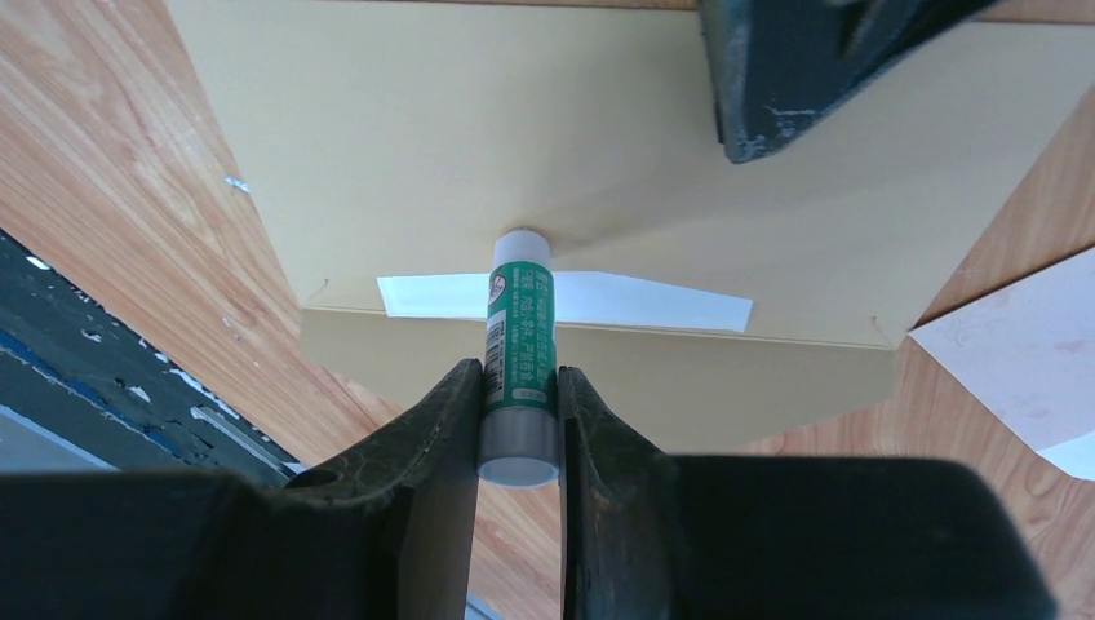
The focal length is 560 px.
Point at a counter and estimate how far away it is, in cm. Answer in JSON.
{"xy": [118, 194], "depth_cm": 18.0}
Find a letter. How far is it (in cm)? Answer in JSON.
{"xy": [647, 304], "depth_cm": 19.3}
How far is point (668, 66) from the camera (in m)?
0.134
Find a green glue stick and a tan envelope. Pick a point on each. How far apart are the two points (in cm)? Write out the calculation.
Green glue stick: pixel (521, 350), depth ≈ 14.1 cm
Tan envelope: pixel (517, 155), depth ≈ 15.6 cm
Offset across the image ≈ 5.4 cm
Depth offset = 15.6 - 14.1 = 1.5 cm
Distance = √(offset across the image² + depth offset²) = √(5.4² + 1.5²) = 5.6 cm
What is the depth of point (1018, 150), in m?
0.141
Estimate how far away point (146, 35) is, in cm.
14.1
